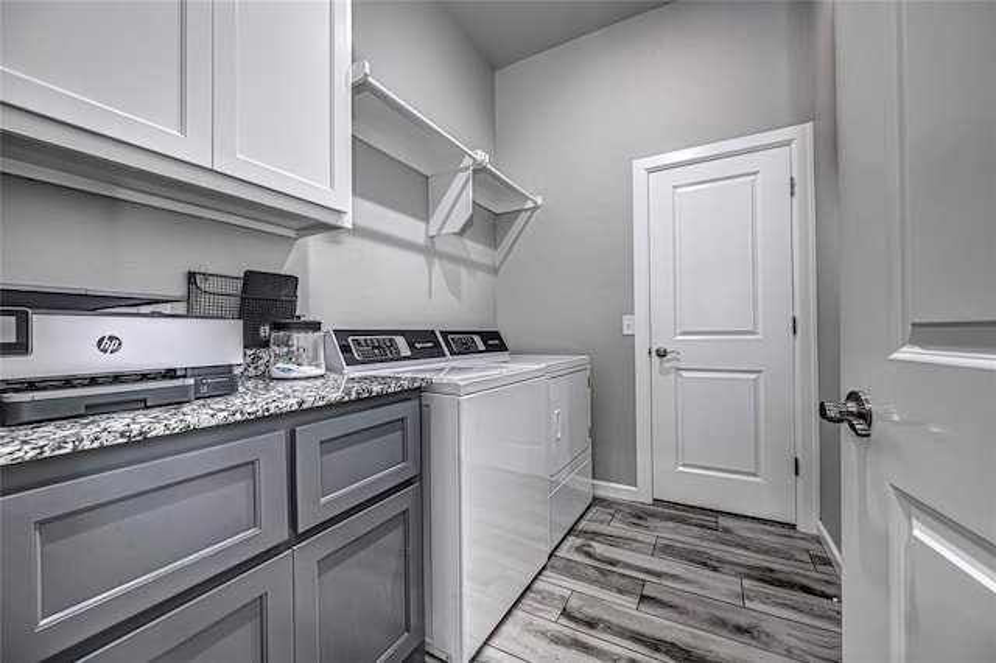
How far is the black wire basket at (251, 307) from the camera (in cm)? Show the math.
Edge pixels: (186, 308), (297, 308)
Physical size ≈ 36.3 cm
Size in pixels = 297 - 186 = 111 px
Focal length ≈ 410 px
Depth = focal length × physical size / size in pixels = 410 × 36.3 / 111 = 134.1 cm
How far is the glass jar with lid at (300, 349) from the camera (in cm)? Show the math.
Edge pixels: (297, 319), (297, 379)
Physical size ≈ 20.1 cm
Size in pixels = 379 - 319 = 60 px
Depth = focal length × physical size / size in pixels = 410 × 20.1 / 60 = 137.3 cm
